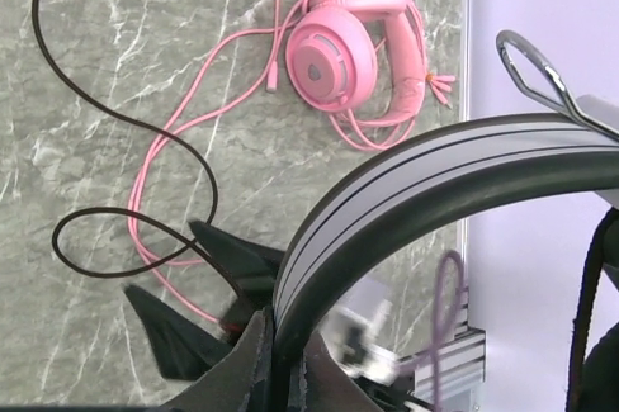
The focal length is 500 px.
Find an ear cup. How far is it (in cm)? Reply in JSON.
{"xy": [331, 60], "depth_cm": 49.2}
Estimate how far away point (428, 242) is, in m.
0.746
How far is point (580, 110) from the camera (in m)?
0.105
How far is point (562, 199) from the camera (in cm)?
72.7
